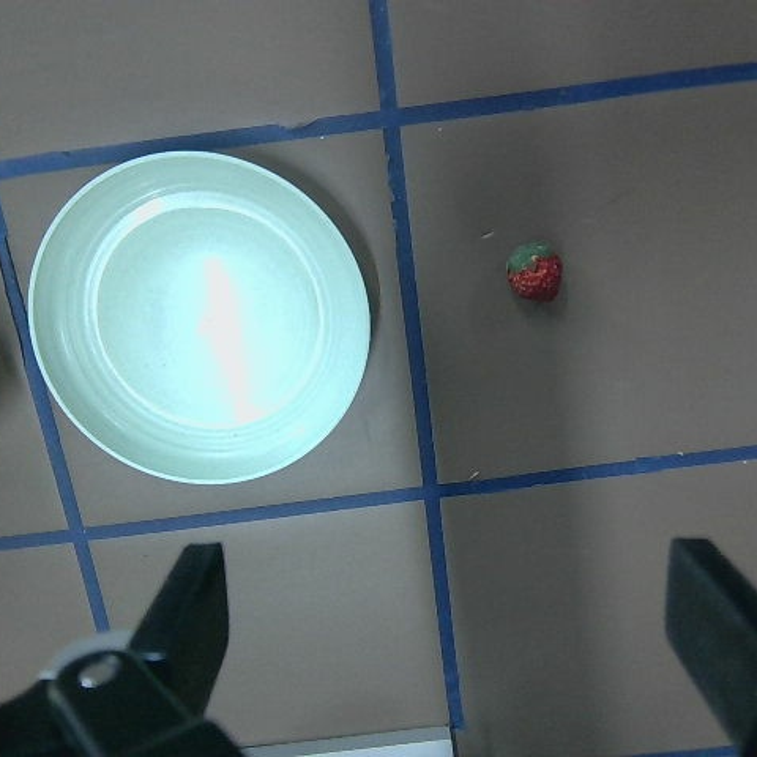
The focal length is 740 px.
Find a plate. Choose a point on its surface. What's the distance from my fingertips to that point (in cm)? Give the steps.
Where the fingertips would meet: pixel (445, 555), depth ≈ 15.9 cm
Plate: pixel (199, 308), depth ≈ 44.6 cm
Forward = object depth - fingertip depth = 44.6 - 15.9 = 28.7 cm
Right of the fingertips ≈ -12.8 cm
Down from the fingertips ≈ -8.0 cm
Distance = √(forward² + right² + down²) = √(28.7² + (-12.8)² + (-8.0)²) = 32.4 cm
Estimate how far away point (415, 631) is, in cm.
52.2
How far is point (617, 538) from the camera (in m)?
0.504
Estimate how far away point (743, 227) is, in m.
0.445
